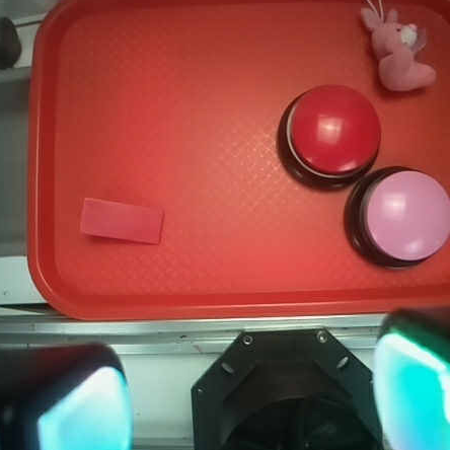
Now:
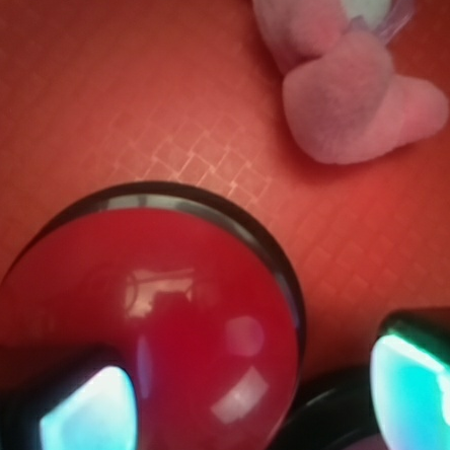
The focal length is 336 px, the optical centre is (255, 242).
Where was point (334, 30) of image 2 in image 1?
[398, 46]
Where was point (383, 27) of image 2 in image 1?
[414, 47]
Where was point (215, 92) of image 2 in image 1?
[353, 65]
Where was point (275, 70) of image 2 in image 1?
[375, 59]
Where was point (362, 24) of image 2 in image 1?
[406, 44]
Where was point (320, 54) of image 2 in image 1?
[393, 52]
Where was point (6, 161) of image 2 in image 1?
[280, 78]
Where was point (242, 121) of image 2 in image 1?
[362, 76]
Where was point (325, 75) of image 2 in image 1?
[394, 58]
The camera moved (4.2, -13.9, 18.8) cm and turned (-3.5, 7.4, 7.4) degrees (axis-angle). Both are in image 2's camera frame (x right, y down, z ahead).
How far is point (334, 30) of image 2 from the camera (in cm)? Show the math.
Same point in image 1: (398, 46)
Lens distortion: too large to triangulate
Estimated depth ≈ 7.7 cm
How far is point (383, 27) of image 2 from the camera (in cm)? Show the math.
Same point in image 1: (414, 47)
Lens distortion: too large to triangulate
Estimated depth ≈ 8.9 cm
